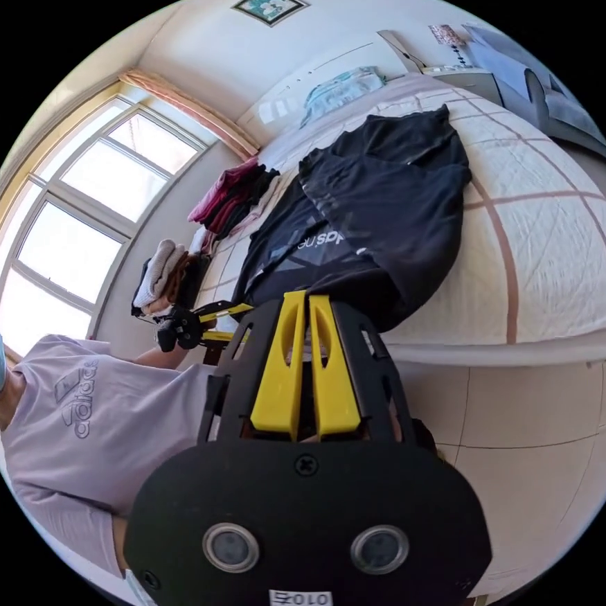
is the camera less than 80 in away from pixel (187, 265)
Yes

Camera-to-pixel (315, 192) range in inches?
18.0

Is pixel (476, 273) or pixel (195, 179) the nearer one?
pixel (476, 273)

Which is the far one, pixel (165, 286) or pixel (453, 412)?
pixel (165, 286)

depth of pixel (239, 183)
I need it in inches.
26.2

